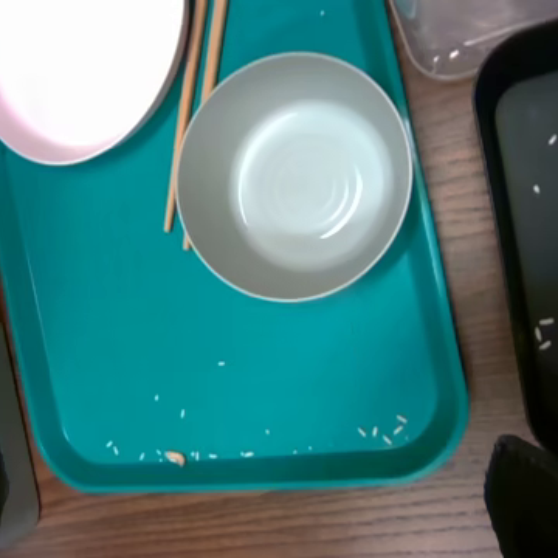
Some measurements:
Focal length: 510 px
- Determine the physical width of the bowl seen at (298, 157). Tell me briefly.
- 4.6 inches wide.
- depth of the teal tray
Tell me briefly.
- Roughly 13.1 inches.
